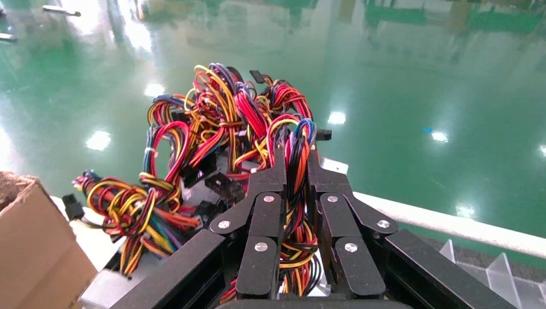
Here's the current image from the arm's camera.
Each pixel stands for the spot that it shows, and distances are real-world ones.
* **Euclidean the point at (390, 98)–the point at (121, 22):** 322 centimeters
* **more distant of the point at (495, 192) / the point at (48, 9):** the point at (48, 9)
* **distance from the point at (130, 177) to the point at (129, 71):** 139 centimeters
